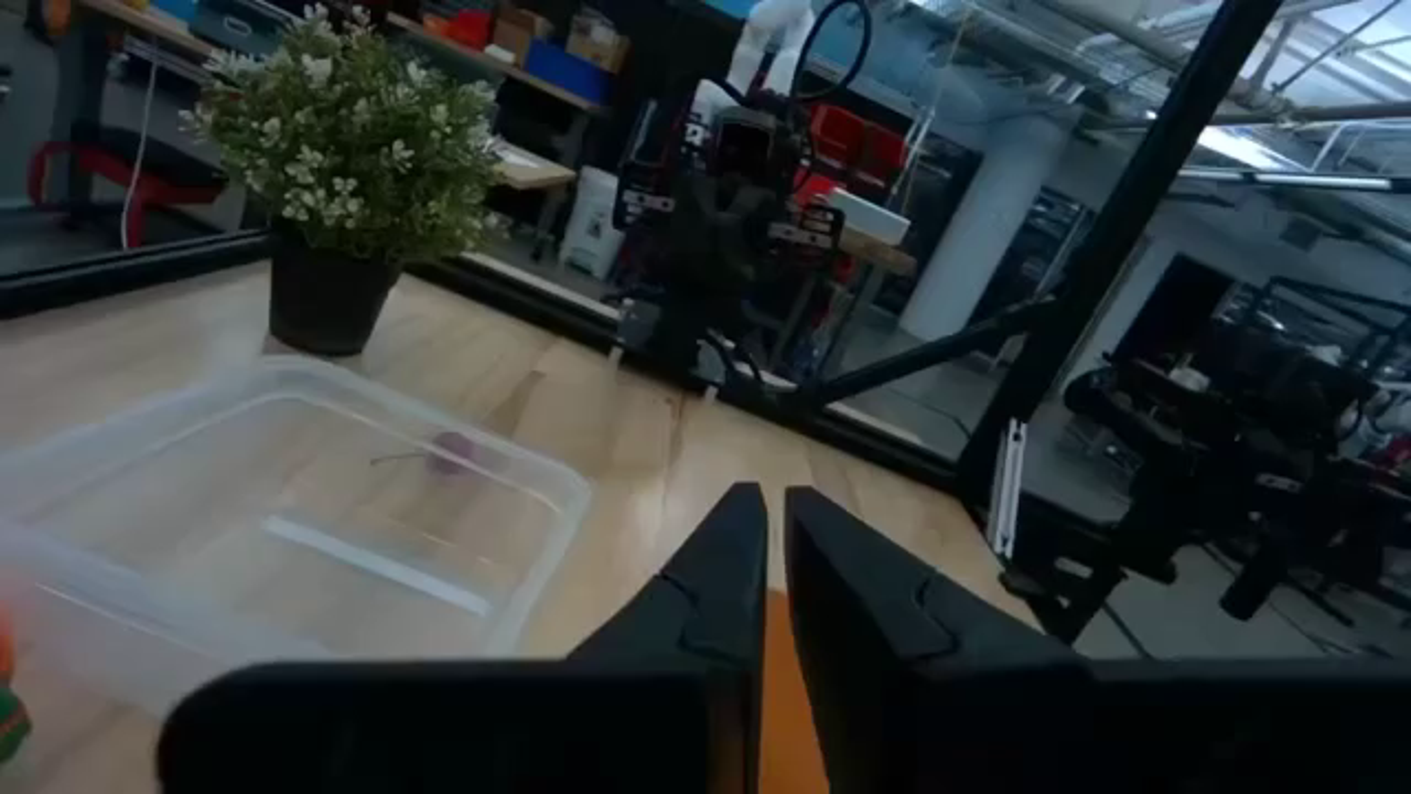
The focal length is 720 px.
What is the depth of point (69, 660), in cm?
25.1
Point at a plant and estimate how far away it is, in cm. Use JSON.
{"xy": [349, 133], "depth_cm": 42.9}
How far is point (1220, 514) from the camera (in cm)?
82.2
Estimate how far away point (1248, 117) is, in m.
4.51
